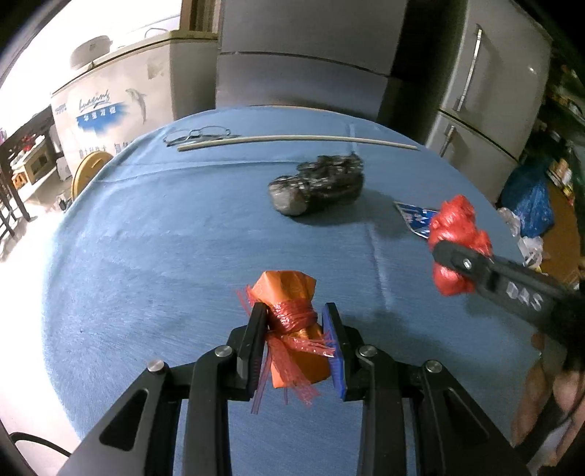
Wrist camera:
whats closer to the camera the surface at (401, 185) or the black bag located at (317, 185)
The black bag located at (317, 185)

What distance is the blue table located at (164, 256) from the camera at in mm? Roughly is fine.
193 mm

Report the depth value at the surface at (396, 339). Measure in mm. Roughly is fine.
167 mm

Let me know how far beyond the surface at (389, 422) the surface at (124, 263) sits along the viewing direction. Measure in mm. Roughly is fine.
138 mm

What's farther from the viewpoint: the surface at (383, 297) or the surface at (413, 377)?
The surface at (383, 297)

